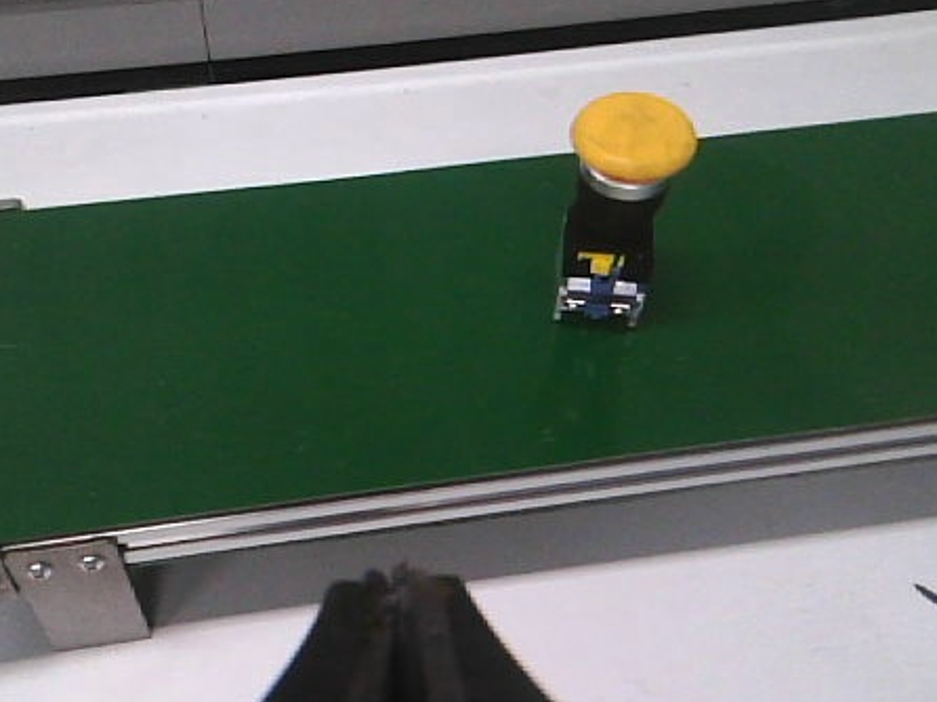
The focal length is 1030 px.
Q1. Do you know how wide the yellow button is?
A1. ~0.036 m.

